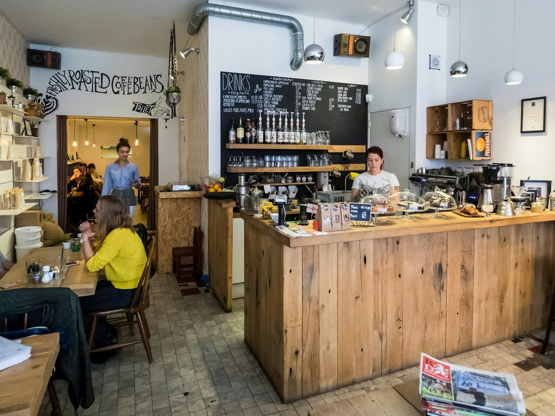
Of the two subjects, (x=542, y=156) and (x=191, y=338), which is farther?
(x=542, y=156)

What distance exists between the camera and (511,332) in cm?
349

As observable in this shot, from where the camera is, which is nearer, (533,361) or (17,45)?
(533,361)

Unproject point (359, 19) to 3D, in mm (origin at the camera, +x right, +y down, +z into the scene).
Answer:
(1165, -2676, 5595)

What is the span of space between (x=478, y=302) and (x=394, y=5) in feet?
12.8

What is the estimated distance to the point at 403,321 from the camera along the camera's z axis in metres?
2.90

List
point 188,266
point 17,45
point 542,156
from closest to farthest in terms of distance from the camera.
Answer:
1. point 542,156
2. point 188,266
3. point 17,45

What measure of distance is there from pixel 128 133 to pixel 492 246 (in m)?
14.1

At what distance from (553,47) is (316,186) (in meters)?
3.09

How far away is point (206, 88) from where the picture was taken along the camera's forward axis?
491cm

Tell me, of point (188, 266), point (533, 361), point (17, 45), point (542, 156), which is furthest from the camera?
point (17, 45)

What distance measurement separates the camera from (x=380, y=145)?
577cm

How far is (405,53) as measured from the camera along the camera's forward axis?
5254 millimetres

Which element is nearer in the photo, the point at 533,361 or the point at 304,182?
the point at 533,361

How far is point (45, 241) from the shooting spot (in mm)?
5599

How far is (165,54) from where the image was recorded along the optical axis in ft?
24.3

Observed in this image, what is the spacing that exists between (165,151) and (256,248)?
18.0ft

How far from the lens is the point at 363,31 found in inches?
232

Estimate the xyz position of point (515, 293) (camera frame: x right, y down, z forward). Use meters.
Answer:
(2.06, 0.74, 3.46)

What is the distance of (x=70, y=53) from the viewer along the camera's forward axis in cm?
701

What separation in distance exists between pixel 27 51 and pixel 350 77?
5.45 meters

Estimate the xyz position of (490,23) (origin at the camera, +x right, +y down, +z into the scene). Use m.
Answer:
(2.50, -2.16, 4.68)

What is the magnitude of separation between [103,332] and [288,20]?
4.23m
